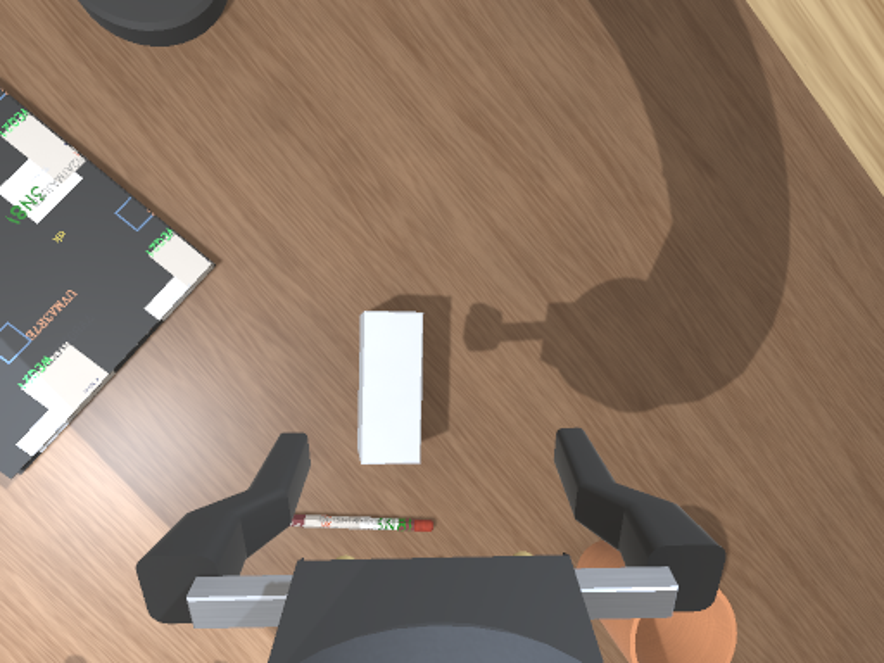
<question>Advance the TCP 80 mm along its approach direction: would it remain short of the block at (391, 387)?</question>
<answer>yes</answer>
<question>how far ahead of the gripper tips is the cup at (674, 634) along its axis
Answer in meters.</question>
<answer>0.098 m</answer>
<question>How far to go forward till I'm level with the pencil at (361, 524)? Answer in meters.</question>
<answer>0.134 m</answer>
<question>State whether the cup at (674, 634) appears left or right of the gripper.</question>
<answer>right</answer>
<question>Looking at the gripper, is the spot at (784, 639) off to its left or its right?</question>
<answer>right</answer>
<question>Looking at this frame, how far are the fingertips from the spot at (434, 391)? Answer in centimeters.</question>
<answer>19.7 cm</answer>
